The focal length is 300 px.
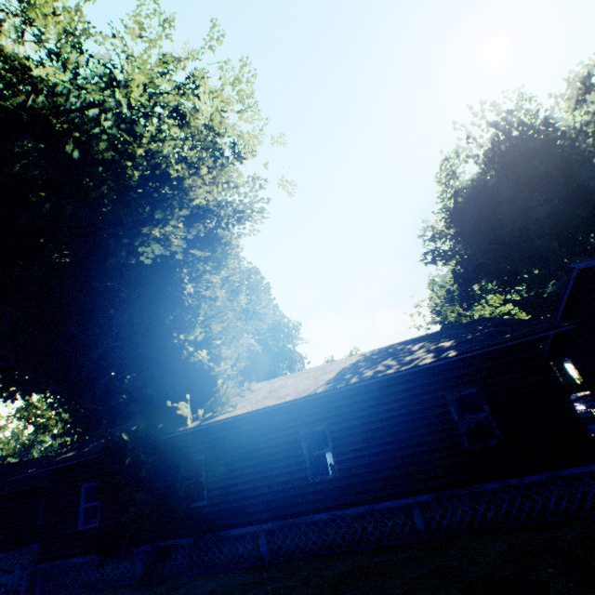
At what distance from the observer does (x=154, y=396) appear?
12.2m

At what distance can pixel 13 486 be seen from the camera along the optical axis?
63.6 feet

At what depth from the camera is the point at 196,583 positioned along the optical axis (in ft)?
30.4

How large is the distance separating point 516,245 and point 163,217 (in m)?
23.7

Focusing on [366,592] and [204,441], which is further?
[204,441]

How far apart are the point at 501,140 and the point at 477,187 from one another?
362 centimetres

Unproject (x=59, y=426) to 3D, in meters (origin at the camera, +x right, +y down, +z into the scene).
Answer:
(-34.08, 18.48, 42.69)

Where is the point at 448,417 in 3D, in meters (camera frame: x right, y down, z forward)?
(4.69, 3.74, 9.24)

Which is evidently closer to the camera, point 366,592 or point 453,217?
point 366,592

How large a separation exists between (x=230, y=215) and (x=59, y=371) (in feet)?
34.5

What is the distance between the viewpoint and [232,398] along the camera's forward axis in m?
13.8

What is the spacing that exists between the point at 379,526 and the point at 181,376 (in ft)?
29.0

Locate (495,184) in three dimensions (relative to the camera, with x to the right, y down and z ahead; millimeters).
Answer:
(17017, -9729, 25625)

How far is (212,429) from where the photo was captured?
37.7 feet

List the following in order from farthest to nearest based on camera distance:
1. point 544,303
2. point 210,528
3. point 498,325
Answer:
point 544,303, point 498,325, point 210,528

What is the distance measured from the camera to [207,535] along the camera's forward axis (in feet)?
33.5

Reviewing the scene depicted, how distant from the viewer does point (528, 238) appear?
2166 centimetres

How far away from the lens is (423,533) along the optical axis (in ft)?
27.7

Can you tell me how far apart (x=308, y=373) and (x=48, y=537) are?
12.7 meters

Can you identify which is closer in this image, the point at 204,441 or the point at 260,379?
the point at 204,441

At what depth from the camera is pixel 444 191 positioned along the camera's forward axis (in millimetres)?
31094

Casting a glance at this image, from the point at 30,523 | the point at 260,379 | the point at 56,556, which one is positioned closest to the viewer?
the point at 56,556

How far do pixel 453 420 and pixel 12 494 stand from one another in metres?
27.7
